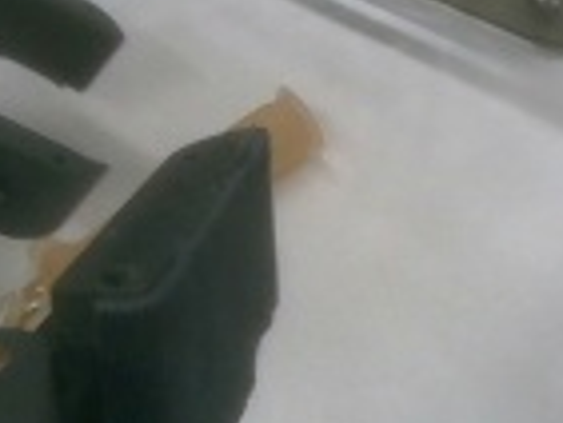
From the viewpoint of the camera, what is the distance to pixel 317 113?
0.847ft

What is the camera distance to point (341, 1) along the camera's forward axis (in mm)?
288

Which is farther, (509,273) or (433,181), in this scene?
(433,181)

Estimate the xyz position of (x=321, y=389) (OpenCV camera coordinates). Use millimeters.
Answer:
(10, 40, 204)

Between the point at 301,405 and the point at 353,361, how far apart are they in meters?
0.015

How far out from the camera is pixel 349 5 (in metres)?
0.286

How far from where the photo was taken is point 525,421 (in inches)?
7.39

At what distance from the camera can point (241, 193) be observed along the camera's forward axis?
3.51 inches

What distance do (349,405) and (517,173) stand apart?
7.7 centimetres

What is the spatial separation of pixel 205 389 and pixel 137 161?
0.614 feet

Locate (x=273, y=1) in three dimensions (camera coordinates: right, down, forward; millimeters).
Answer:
(-2, -71, 295)

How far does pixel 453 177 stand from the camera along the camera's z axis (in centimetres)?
23.2

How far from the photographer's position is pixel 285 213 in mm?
238

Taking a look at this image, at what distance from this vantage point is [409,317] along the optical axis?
0.688ft

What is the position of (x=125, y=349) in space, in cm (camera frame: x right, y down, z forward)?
(-1.1, 1.0, 7.0)

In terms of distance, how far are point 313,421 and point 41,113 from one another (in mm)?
138

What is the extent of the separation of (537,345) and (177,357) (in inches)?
5.58

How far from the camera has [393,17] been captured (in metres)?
0.278
